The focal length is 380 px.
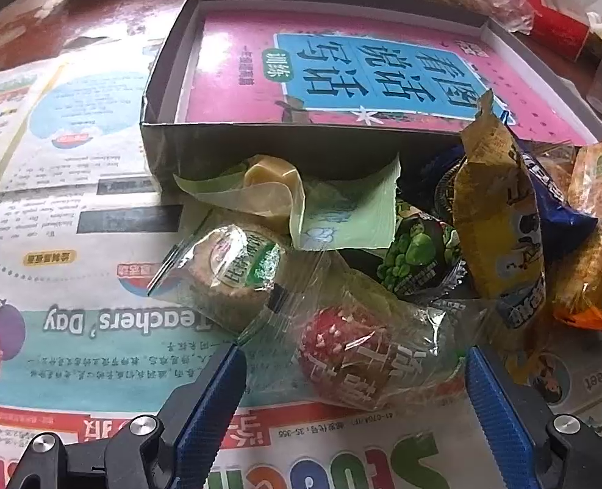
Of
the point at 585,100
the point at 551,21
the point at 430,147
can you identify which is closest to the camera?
the point at 430,147

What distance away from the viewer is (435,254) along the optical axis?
0.13 m

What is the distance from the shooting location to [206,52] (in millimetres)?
238

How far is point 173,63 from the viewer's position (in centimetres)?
20.4

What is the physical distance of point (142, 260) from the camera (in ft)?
0.49

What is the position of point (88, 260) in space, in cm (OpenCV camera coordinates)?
(-9.5, 0.6, 14.8)

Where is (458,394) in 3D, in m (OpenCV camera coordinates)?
(0.060, 0.059, 0.129)

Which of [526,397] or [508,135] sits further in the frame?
[508,135]

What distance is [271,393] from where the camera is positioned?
0.414 ft

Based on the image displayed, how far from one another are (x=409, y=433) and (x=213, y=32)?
29.3cm

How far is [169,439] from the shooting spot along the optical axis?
0.07 meters

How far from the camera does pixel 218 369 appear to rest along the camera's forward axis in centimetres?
9.7

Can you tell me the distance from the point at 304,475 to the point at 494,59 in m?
0.38

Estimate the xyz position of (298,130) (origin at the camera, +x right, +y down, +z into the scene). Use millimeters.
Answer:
(-2, -47, 151)

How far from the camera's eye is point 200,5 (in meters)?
0.28

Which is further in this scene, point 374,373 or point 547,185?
point 547,185

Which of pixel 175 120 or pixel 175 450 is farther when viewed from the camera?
pixel 175 120

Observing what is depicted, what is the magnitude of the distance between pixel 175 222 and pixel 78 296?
0.181 feet

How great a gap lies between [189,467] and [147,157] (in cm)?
12.9

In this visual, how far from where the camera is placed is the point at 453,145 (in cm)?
16.1

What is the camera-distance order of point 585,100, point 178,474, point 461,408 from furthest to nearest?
point 585,100, point 461,408, point 178,474

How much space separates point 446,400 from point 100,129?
0.23m

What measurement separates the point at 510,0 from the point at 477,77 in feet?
0.65
